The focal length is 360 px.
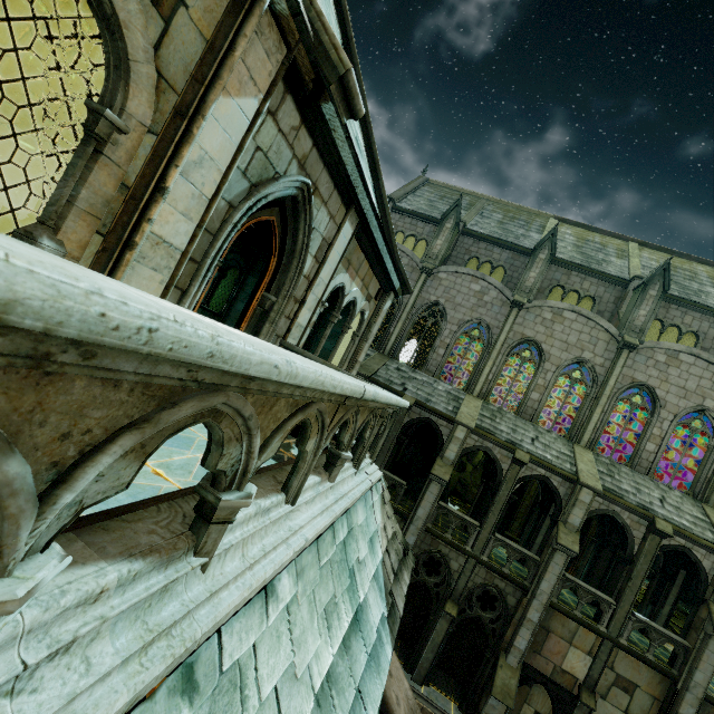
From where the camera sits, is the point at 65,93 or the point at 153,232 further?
the point at 65,93

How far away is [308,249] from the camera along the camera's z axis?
5500mm

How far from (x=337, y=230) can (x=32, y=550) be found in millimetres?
5861

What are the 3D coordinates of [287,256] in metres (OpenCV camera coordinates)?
(-1.06, -1.54, 5.45)

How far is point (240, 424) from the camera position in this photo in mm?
1539

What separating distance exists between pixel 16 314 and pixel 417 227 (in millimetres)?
29107

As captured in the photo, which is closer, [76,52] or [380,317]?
[380,317]

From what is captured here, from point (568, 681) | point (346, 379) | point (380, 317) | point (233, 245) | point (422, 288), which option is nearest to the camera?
point (346, 379)

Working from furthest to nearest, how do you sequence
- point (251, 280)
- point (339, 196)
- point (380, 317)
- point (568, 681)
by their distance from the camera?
point (568, 681)
point (251, 280)
point (380, 317)
point (339, 196)

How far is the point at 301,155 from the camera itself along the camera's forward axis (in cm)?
454

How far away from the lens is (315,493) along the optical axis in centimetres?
314

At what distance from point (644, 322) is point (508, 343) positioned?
275 inches

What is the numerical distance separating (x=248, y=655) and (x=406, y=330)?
21.6m

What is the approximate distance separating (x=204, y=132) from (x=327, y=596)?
415 cm

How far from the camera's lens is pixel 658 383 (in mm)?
19078

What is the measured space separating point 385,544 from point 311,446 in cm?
330

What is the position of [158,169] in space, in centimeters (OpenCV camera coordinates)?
(-169, -161, 305)

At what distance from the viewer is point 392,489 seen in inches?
829

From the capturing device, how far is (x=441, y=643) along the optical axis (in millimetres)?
16578

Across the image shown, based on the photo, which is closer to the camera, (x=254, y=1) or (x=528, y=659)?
(x=254, y=1)

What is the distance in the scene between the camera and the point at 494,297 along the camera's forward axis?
21.9m

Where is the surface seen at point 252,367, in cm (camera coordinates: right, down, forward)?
(-34, 3, 117)

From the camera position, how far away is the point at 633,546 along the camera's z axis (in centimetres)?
1593
